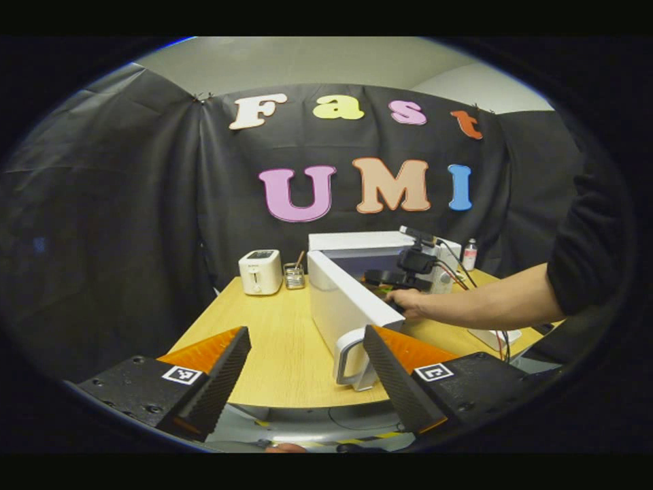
The Euclidean distance from the wooden table @ 277,339 to the white toaster @ 259,272 measures 11 inches.
In this photo, of the wooden table @ 277,339 and the spot at pixel 233,131, the more distant one is the spot at pixel 233,131.
The distance from the camera to the white toaster @ 259,272 is 27 inches.
In this image, the spot at pixel 353,199 is behind the spot at pixel 280,305 by roughly 8 inches.
In terms of distance to the camera, between the spot at pixel 413,107 and the spot at pixel 481,240 the larger belongs to the spot at pixel 481,240.
The spot at pixel 362,159 sits 33 inches from the camera.
The estimated depth of the spot at pixel 386,179 from the camera is 34 inches.
Going straight from the spot at pixel 481,240 to the spot at pixel 353,199 covers 29 inches.
